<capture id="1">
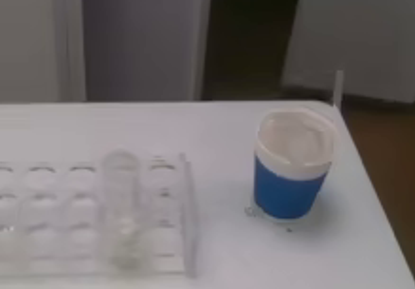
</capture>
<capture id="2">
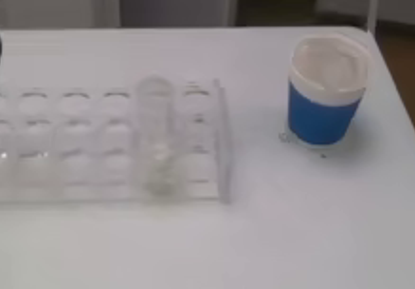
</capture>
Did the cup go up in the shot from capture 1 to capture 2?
yes
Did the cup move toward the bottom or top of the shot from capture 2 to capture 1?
bottom
